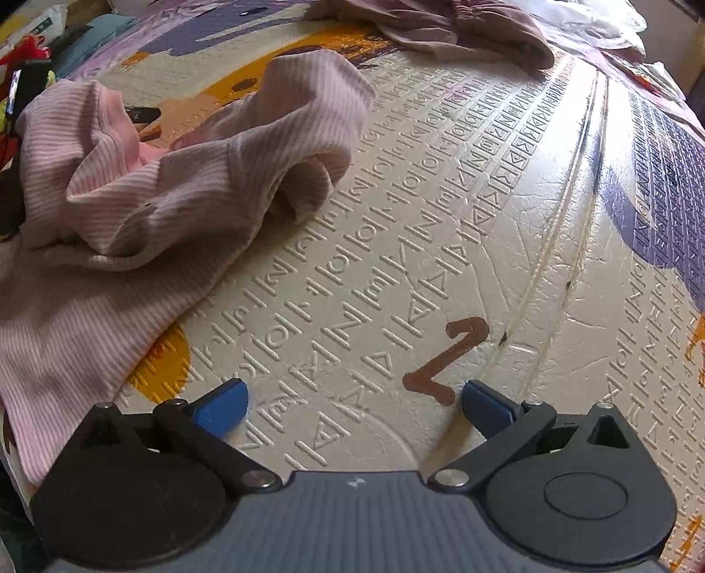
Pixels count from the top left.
the spot at (599, 481) vs the pink striped ribbed garment @ (146, 184) nearer ... spot at (599, 481)
camera depth of the spot at (313, 526) (mm) ... 44
Euclidean the spot at (165, 301)–the pink striped ribbed garment @ (146, 184) (mm) ... 79
the spot at (592, 265) camera range (mm) ... 174
